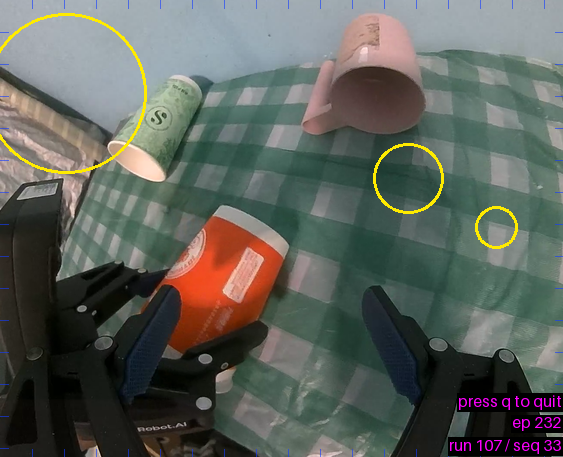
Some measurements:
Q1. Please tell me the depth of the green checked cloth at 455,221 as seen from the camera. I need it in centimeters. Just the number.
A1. 15.8

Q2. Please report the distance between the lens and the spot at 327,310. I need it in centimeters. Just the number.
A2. 17.9

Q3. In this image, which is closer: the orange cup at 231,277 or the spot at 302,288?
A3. orange cup at 231,277

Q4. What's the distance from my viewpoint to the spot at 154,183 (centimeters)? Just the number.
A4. 32.2

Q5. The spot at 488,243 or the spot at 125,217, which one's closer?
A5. spot at 488,243

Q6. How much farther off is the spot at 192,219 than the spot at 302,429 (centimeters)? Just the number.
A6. 11.2

